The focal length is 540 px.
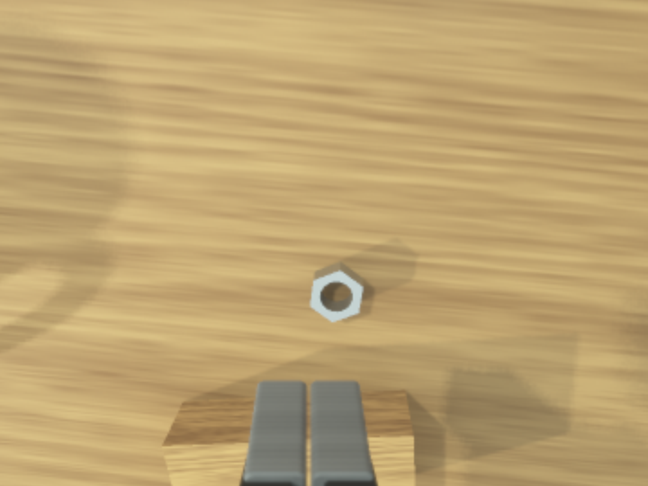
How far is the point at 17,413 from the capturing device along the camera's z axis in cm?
24.3

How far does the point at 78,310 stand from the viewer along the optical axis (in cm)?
22.5

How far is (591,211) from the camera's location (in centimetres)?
20.5

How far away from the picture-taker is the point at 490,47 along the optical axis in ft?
0.623

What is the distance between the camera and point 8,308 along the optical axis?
22.6 cm

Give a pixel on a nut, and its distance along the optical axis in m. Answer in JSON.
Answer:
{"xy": [337, 306], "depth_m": 0.214}

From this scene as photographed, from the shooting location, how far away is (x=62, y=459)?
0.250m

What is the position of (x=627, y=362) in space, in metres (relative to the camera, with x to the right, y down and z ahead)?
(0.126, 0.051, 0.224)

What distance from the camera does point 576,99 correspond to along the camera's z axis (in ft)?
0.636

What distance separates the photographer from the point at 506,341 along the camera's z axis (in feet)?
0.730
